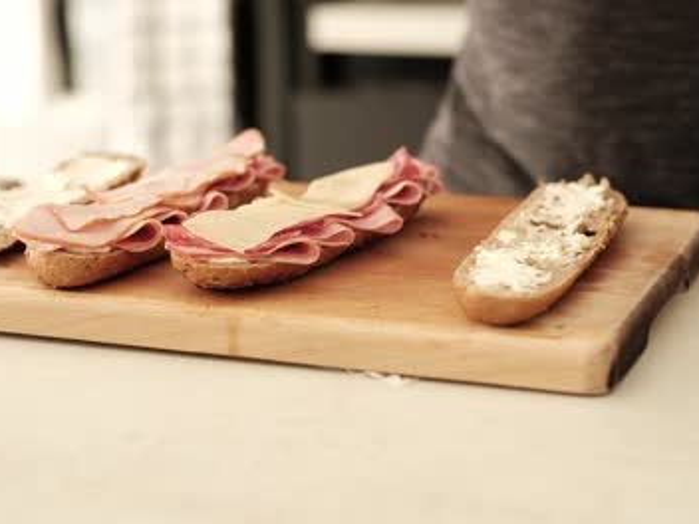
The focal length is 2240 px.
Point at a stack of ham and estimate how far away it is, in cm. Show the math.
Location: (314, 217)
Edge pixels: (173, 255), (439, 183)
Apparent span = sqrt((439 - 173)^2 + (255 - 183)^2) = 276 px
Actual span ≈ 17.0 cm
Distance = focal length * actual span / apparent span = 2240 * 17.0 / 276 = 138.0 cm
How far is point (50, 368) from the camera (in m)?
1.279
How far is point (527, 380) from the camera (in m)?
1.222
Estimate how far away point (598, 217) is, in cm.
138.5
